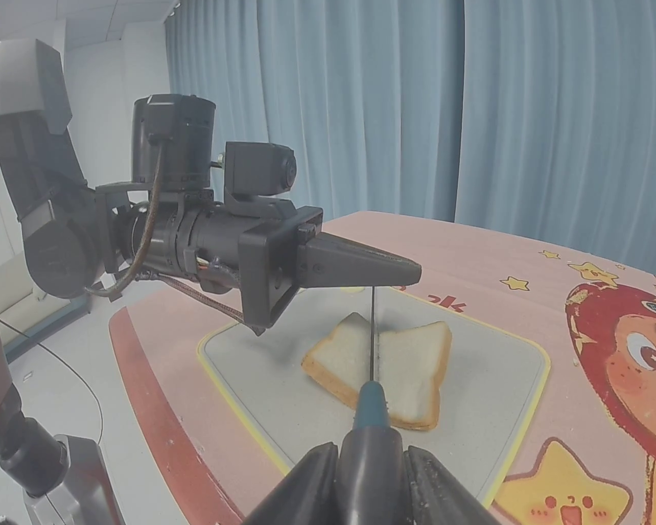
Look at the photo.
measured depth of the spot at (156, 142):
14.8 cm
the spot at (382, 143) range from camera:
113.6 cm
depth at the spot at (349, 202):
140.6 cm
